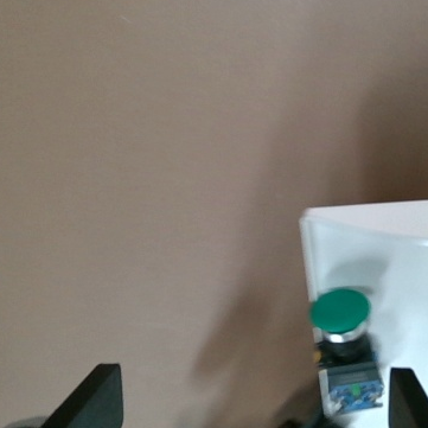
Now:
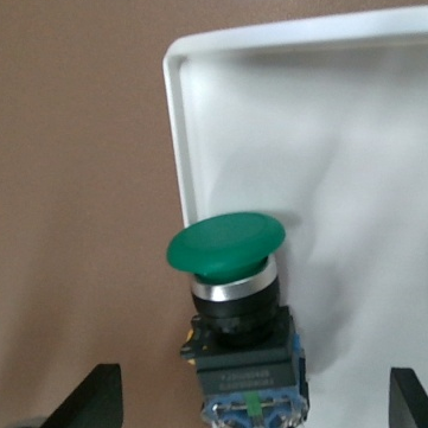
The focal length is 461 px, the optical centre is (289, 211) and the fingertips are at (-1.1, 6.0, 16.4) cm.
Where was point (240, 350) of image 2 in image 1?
[348, 363]
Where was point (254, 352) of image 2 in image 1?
[356, 364]
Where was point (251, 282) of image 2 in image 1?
[353, 333]
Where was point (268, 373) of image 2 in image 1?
[364, 374]
